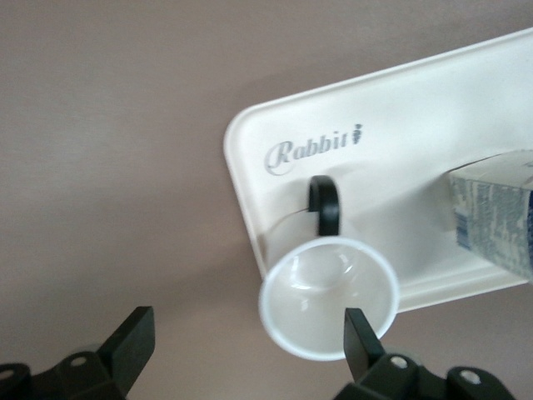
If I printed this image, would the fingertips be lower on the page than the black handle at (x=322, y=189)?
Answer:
yes
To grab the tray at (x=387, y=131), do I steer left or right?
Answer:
right
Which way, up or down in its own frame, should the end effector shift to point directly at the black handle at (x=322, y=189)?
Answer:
up
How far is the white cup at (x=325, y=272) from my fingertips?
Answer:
15.8cm
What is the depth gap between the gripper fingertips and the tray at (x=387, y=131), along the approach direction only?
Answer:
12.1cm
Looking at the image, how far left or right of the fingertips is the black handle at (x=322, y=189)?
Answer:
4.7cm right
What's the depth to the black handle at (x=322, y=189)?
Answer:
22.2cm
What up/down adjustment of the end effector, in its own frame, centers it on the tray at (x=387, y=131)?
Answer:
11.4cm up
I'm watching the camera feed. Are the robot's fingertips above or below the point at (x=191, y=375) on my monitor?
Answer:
above
